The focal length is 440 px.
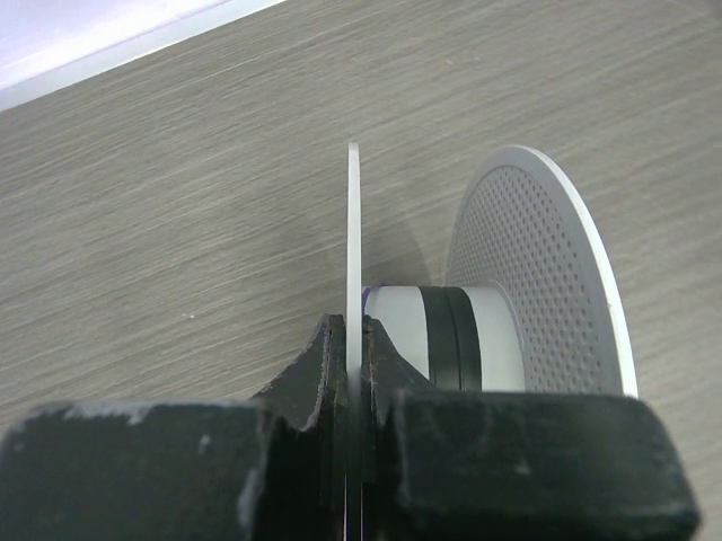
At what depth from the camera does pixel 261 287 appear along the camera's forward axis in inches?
12.69

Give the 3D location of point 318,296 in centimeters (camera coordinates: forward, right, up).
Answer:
(31.7, -3.1, -1.7)

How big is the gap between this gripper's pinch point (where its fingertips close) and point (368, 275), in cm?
16.7

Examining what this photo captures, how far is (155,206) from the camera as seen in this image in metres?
0.343

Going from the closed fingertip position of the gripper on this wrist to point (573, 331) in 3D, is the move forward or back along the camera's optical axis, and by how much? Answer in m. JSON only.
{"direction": "back", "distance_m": 0.025}

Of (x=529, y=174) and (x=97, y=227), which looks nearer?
(x=529, y=174)

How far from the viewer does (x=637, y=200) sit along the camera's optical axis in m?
0.304

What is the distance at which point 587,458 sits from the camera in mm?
32

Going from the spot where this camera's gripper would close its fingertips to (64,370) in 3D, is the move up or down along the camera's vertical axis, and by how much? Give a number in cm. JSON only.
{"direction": "down", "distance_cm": 5.5}

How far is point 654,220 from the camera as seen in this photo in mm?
300

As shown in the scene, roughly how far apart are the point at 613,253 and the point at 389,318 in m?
0.207

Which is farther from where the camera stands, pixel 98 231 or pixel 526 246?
pixel 98 231

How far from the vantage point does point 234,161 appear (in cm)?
34.3

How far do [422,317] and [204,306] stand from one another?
0.206m

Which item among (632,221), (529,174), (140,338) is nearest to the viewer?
(529,174)

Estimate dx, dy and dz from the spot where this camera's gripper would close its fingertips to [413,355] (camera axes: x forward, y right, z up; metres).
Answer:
(0.012, 0.022, -0.012)

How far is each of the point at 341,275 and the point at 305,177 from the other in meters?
0.081

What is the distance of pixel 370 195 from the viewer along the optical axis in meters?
0.326

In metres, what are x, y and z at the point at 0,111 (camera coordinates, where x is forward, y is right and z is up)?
(0.379, -0.313, 0.140)

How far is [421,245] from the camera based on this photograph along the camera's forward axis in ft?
1.034

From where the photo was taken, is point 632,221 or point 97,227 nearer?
point 632,221

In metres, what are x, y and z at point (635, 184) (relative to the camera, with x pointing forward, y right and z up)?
(0.306, 0.191, 0.062)

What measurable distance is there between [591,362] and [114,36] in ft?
1.450

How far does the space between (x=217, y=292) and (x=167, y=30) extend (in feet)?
0.765

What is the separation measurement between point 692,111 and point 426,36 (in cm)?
19.9

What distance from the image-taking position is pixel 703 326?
0.936ft

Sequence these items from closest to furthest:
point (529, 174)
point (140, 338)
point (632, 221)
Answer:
point (529, 174) < point (632, 221) < point (140, 338)
